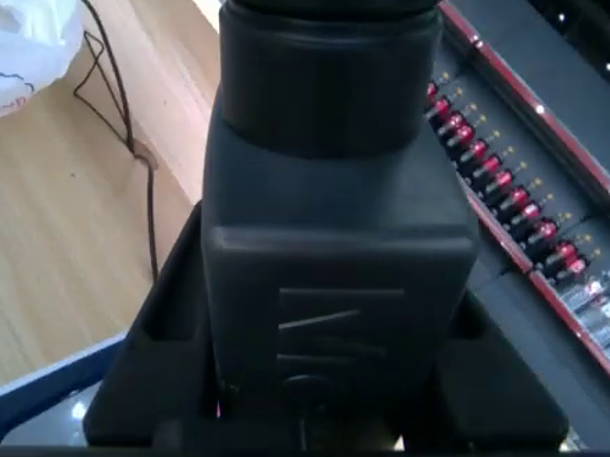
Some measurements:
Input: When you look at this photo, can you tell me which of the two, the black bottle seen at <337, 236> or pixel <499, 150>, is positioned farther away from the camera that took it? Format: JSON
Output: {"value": "pixel <499, 150>"}
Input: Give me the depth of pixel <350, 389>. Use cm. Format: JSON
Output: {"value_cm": 8}
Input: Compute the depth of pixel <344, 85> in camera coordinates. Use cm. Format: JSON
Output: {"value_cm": 6}
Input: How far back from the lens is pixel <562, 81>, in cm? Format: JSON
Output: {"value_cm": 176}
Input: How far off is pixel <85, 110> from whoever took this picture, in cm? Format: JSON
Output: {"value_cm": 41}
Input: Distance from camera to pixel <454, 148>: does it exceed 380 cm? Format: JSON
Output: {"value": false}
